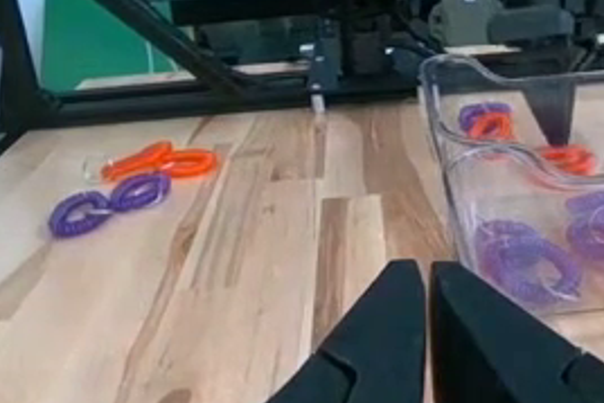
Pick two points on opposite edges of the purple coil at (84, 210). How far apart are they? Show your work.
Actual span ≈ 4.7 cm
Opposite edges: (49, 228), (106, 200)
Span in pixels = sqrt((106 - 49)^2 + (228 - 200)^2) = 64 px
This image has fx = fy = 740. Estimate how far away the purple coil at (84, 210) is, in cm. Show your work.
Depth = focal length * actual span / span in pixels = 740 * 4.7 / 64 = 54.3 cm
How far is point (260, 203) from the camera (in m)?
0.553
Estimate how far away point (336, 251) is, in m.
0.479
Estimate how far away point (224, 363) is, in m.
0.381
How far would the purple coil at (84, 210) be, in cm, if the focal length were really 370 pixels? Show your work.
Depth = focal length * actual span / span in pixels = 370 * 4.7 / 64 = 27.2 cm
